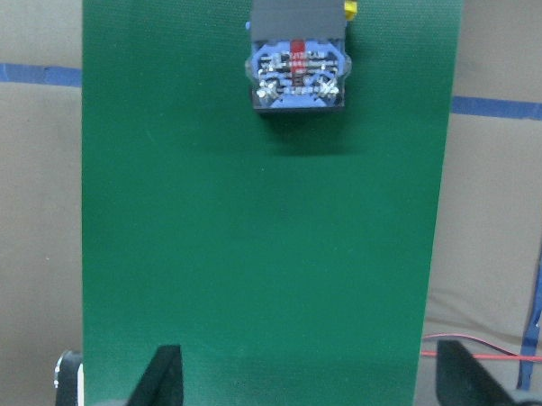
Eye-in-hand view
How far away does the point at (152, 56) sit from the point where this was shot? A rough figure will do.
=> Around 16 cm.
how far past the point at (313, 216) is the point at (494, 347), depth-wise
A rough figure will do.
=> 9 cm more distance.
Check whether the point at (84, 203) lies at a greater depth than the point at (526, 21).
=> no
Find the distance between the point at (66, 237) and the point at (367, 250). A rough figure will do.
=> It's about 18 cm.
Figure out whether the point at (66, 237) or the point at (367, 250) is nearer the camera.
=> It looks like the point at (367, 250) is nearer.
Could you work out the distance between the point at (313, 216) and the point at (494, 347)? A rough figure will do.
=> Best guess: 17 cm.
